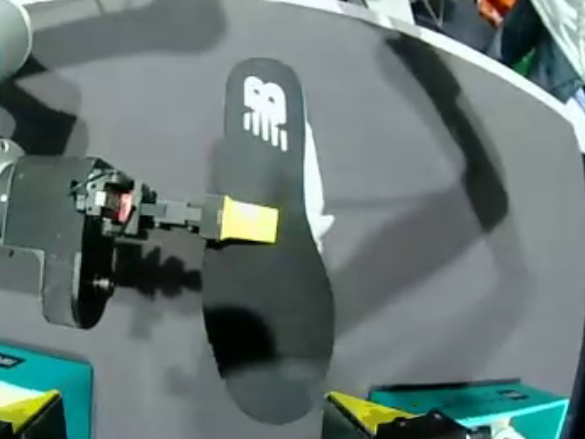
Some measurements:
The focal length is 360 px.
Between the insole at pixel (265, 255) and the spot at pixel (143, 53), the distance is 42.8 centimeters.
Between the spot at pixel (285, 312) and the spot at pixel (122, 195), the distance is 12.7 centimeters.
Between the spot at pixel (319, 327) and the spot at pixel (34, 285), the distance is 39.5 centimeters.
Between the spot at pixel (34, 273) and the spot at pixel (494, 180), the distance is 77.1 centimeters.
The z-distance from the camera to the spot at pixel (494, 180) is 59.7 centimeters.
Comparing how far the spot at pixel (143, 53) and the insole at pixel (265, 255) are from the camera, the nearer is the insole at pixel (265, 255).
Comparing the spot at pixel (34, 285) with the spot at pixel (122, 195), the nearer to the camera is the spot at pixel (122, 195).
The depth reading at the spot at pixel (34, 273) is 39.0 centimeters.
